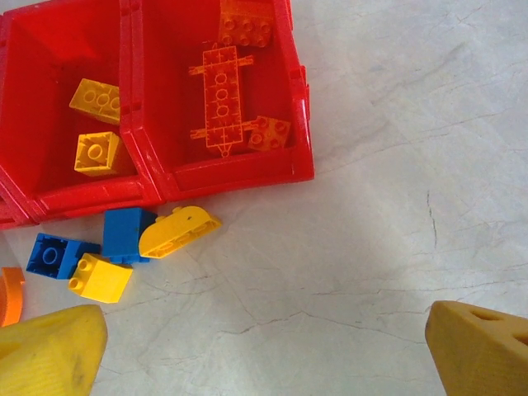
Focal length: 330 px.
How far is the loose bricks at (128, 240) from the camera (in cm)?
27.7
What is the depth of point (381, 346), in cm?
23.5
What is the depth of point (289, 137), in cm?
27.6
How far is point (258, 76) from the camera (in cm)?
30.1
